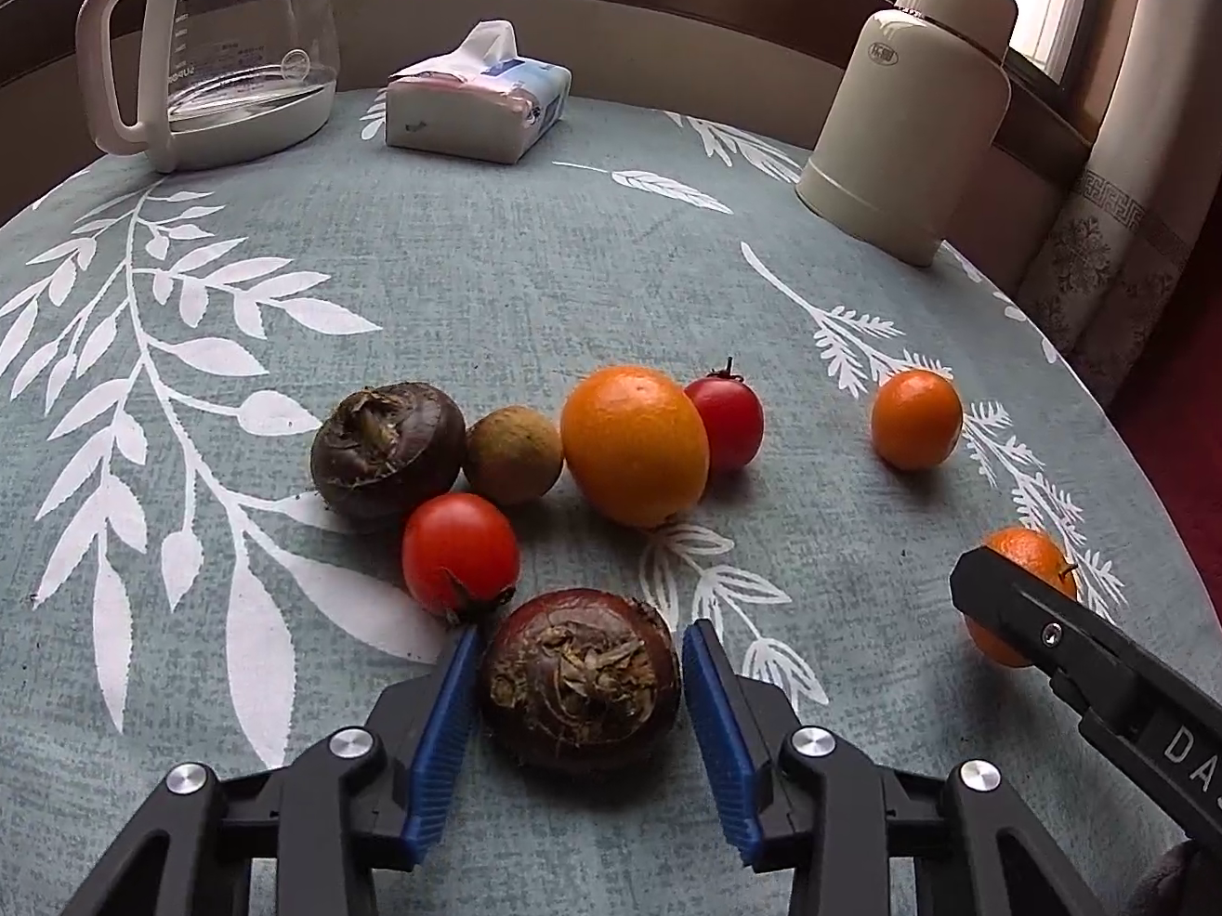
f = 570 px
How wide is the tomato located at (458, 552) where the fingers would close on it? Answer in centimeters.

My estimate is 2.6 cm.

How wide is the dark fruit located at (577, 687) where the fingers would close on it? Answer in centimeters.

My estimate is 4.0 cm.

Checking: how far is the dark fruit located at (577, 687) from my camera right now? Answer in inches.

4.0 in from the camera.

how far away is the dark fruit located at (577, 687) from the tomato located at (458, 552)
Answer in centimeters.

About 3.7 cm apart.

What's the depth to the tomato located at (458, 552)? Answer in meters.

0.117 m.

